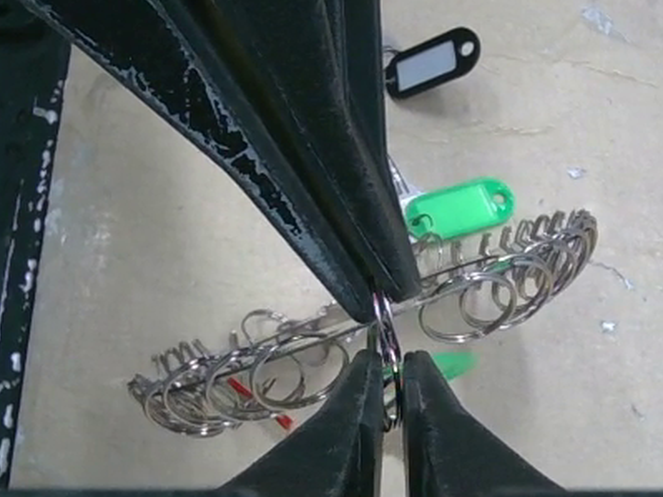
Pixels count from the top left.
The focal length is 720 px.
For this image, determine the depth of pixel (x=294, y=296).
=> 292 mm.
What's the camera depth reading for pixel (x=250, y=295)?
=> 293 mm.
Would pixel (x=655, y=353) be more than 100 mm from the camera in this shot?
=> Yes.
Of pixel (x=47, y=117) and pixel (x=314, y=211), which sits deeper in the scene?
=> Pixel (x=47, y=117).
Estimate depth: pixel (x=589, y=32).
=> 341 mm.
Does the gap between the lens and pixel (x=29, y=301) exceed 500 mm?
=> No.
